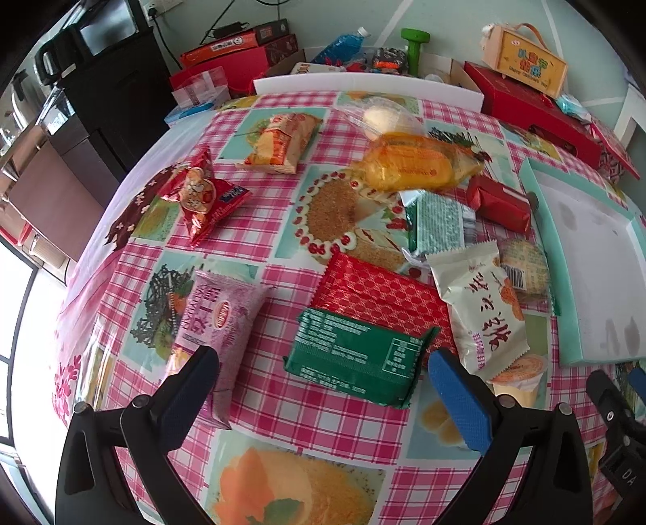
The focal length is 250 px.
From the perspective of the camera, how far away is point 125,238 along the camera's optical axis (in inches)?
9.17

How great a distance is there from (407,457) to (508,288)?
0.418 feet

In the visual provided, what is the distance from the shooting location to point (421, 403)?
135 millimetres

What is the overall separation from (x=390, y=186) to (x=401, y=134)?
0.048 meters

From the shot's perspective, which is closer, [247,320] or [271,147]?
[247,320]

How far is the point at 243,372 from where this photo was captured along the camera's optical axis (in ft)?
0.515

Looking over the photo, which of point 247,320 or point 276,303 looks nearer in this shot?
point 247,320

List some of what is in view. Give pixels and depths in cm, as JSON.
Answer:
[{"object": "white pouch", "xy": [483, 311], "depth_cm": 12.8}, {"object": "red packet", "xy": [384, 292], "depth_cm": 16.2}, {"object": "green packet", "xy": [355, 355], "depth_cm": 12.7}]

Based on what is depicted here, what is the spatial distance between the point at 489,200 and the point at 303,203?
6.53 inches

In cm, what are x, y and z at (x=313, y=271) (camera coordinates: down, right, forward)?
(-0.5, -0.6, 18.4)

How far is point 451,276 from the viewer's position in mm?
144

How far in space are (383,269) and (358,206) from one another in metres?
0.069

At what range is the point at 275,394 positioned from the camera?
0.484 ft

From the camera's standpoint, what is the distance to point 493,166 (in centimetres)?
22.2

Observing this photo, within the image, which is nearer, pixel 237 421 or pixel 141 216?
pixel 237 421

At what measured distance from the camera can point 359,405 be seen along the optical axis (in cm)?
14.0

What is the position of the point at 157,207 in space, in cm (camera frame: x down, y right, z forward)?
(-8.7, -20.3, 24.8)

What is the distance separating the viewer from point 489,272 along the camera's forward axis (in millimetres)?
138
